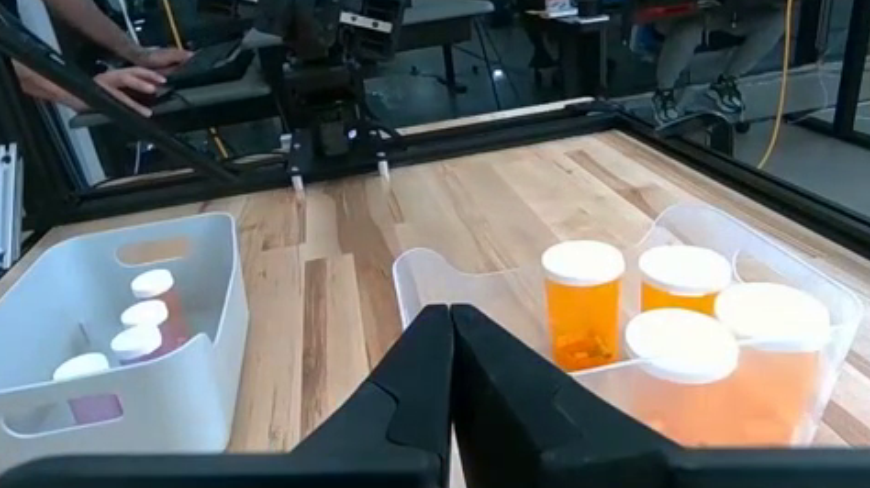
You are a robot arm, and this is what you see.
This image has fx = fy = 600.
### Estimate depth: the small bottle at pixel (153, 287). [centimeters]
Roughly 39.0 centimeters

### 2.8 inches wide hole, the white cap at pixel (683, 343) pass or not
Yes

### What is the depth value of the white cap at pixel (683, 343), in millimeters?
Roughly 257 millimeters

